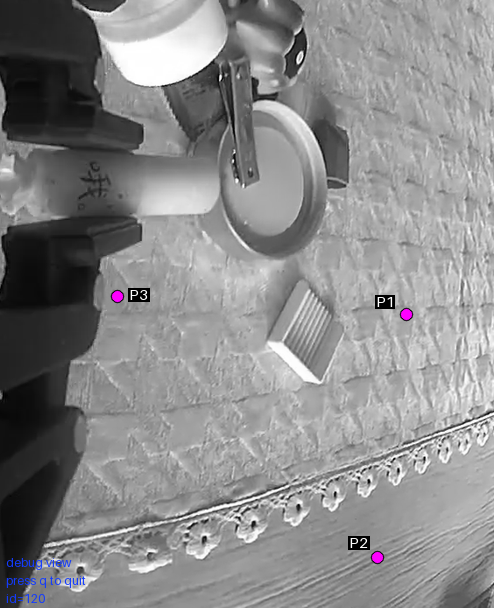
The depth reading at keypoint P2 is 43 centimeters.
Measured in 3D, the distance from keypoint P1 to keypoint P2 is 17 centimeters.
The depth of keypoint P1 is 44 centimeters.
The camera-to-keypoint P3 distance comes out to 27 centimeters.
